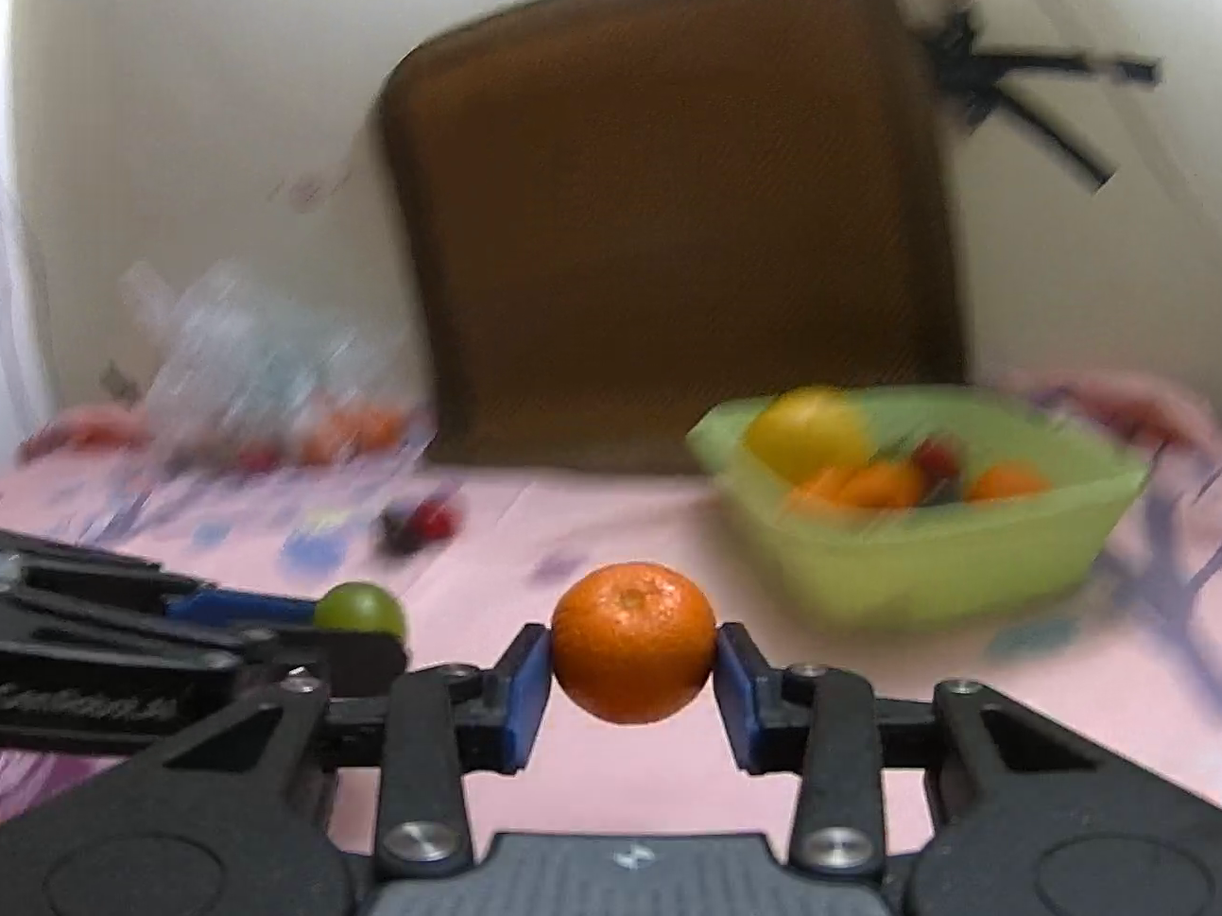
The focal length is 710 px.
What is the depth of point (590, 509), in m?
0.379
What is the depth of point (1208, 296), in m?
0.355
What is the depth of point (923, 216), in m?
0.385
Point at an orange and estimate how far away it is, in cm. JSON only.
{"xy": [634, 654], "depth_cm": 13.3}
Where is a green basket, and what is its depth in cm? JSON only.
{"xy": [928, 567], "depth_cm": 22.5}
